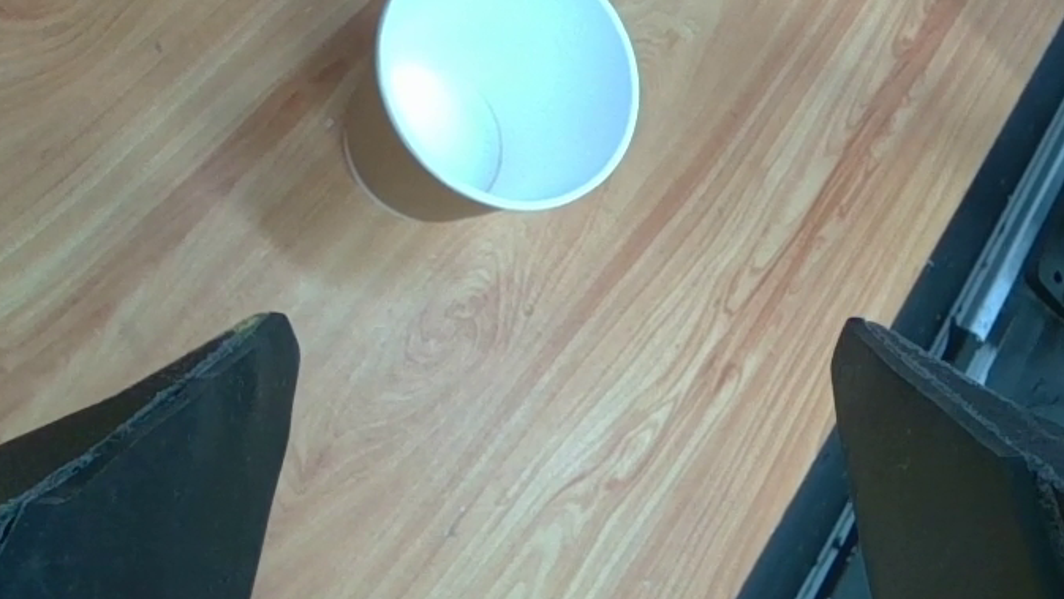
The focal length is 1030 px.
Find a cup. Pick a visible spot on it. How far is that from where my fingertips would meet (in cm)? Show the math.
Where the fingertips would meet: at (564, 352), depth ≈ 14.9 cm
Cup: at (495, 98), depth ≈ 40.1 cm
Ahead = object depth - fingertip depth = 40.1 - 14.9 = 25.2 cm
Right of the fingertips ≈ -2.8 cm
Down from the fingertips ≈ -6.7 cm
Distance = sqrt(ahead^2 + right^2 + down^2) = sqrt(25.2^2 + (-2.8)^2 + (-6.7)^2) = 26.2 cm
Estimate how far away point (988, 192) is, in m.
0.543
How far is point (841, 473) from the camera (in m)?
0.465
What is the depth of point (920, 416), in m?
0.113
